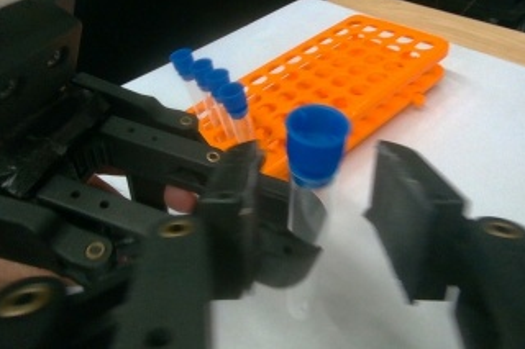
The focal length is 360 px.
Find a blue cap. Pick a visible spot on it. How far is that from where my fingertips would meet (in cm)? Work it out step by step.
Where the fingertips would meet: pixel (309, 172), depth ≈ 11.2 cm
Blue cap: pixel (317, 123), depth ≈ 9.4 cm
Ahead = object depth - fingertip depth = 9.4 - 11.2 = -1.8 cm
Right of the fingertips ≈ 0.1 cm
Down from the fingertips ≈ -1.4 cm
Total distance = √(ahead² + right² + down²) = √((-1.8)² + 0.1² + (-1.4)²) = 2.3 cm
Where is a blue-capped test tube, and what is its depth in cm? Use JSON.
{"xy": [232, 95], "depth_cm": 21.4}
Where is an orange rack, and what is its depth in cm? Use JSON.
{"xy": [363, 69], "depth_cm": 32.9}
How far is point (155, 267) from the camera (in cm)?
6.0
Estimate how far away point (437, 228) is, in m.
0.07
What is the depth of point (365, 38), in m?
0.37
